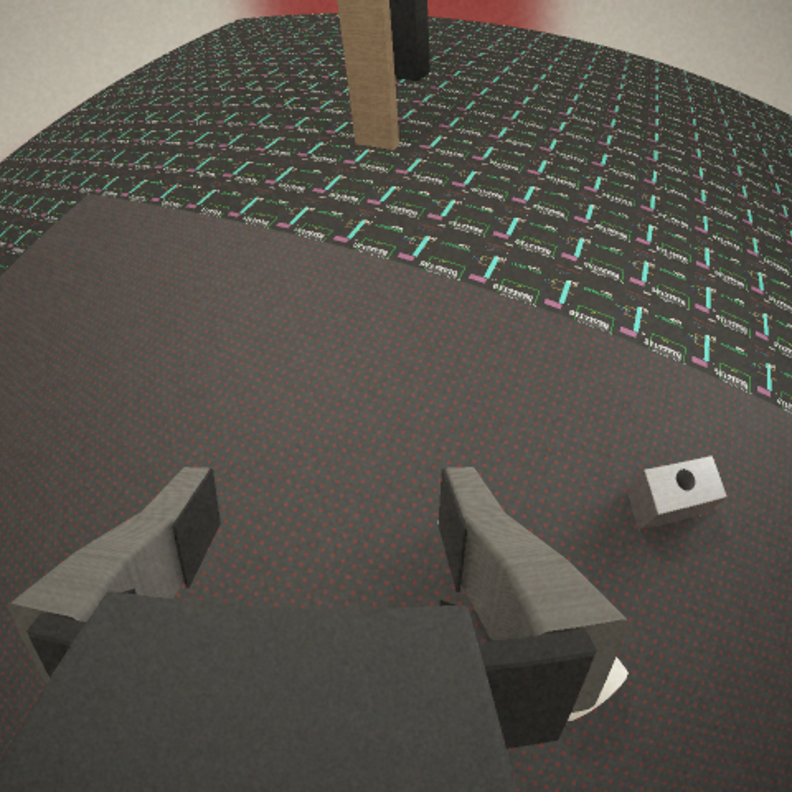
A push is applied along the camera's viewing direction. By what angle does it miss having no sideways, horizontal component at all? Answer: 33°
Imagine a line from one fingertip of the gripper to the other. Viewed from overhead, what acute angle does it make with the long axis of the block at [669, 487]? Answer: 4°
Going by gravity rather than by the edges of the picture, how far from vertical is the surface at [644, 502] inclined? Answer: 1°
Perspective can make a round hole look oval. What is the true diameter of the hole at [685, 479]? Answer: 18mm
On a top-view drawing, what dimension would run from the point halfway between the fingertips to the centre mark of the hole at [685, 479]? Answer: 250mm
